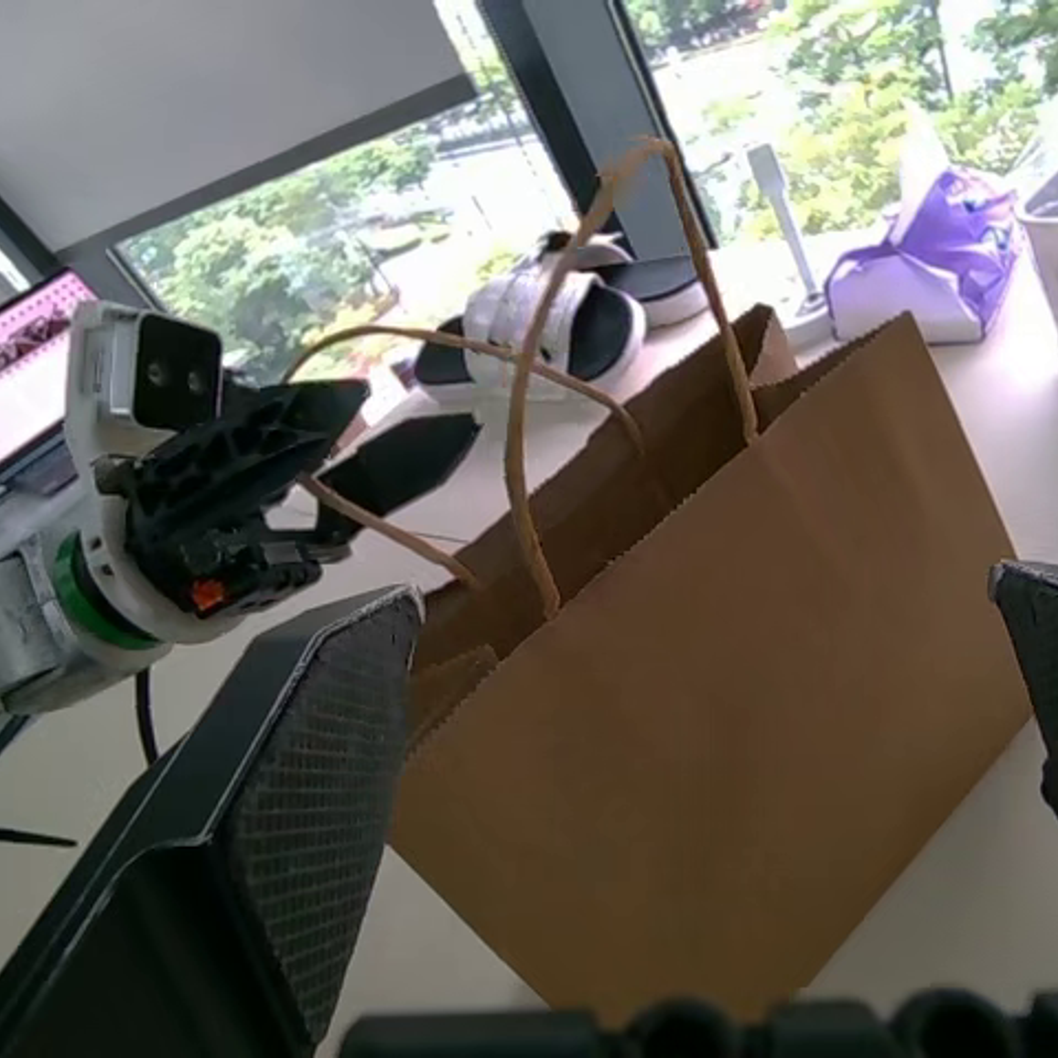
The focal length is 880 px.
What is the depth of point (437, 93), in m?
1.081
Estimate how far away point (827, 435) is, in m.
0.246
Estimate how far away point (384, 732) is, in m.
0.093
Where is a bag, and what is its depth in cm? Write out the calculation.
Pixel: (675, 772)
Opposite edges: (463, 918), (931, 361)
Apparent span = √((931 - 463)² + (918 - 361)²) = 728 px
Physical span ≈ 20.1 cm
Distance = focal length × physical span / apparent span = 880 × 20.1 / 728 = 24.3 cm
